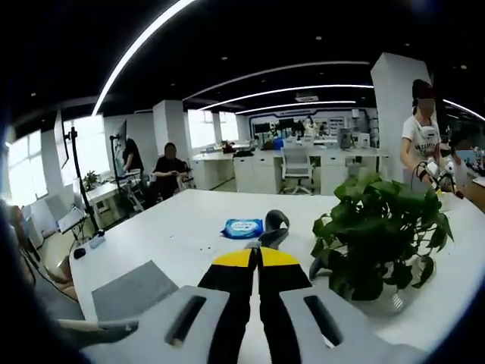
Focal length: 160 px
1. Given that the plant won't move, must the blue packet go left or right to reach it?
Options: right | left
right
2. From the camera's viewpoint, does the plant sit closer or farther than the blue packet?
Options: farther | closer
closer
